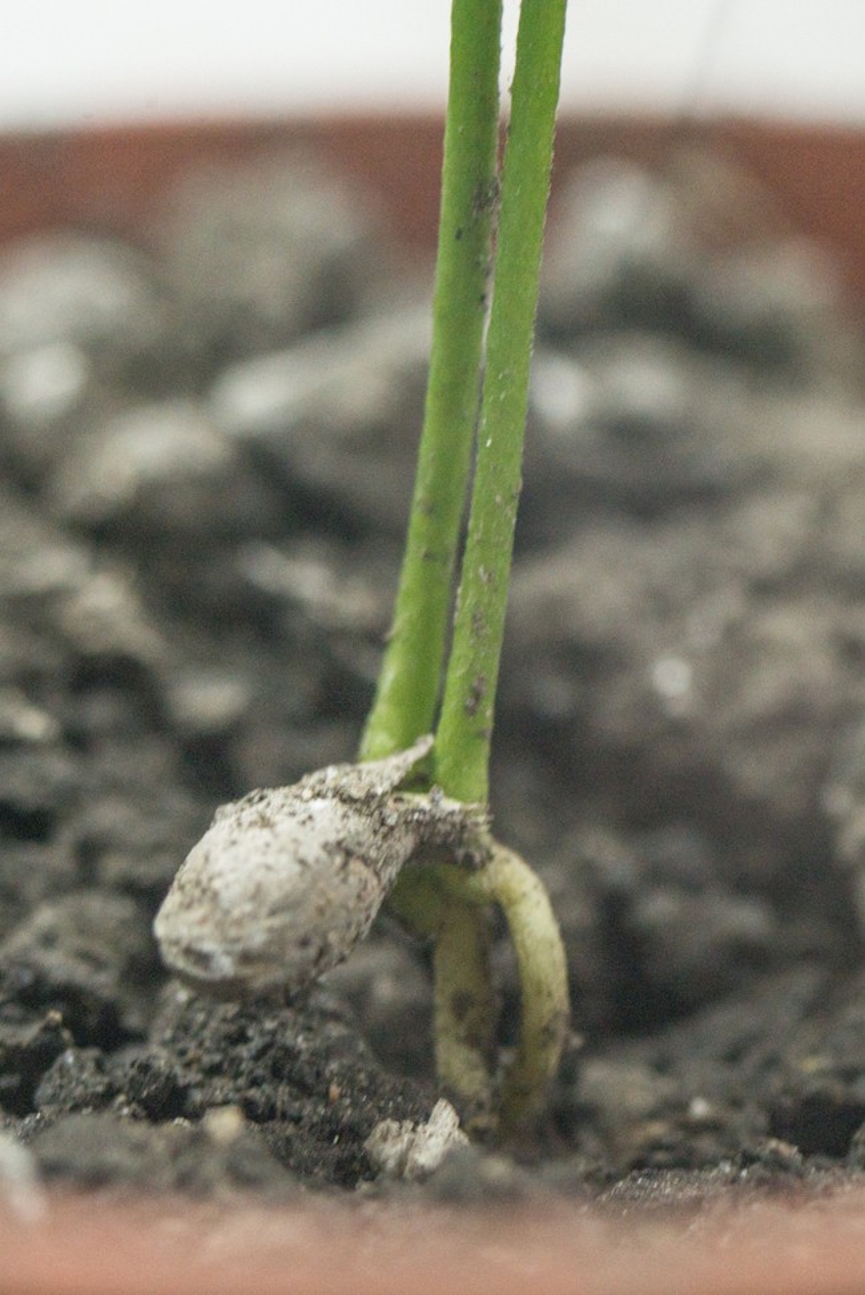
Q1. Can the hand, opened 0.02 m, get around the white seed coat?
A1. Yes.

Q2. Find the depth of the white seed coat.
A2. About 0.068 m.

Q3. Longest side of the white seed coat — how long?
A3. About 0.014 m.

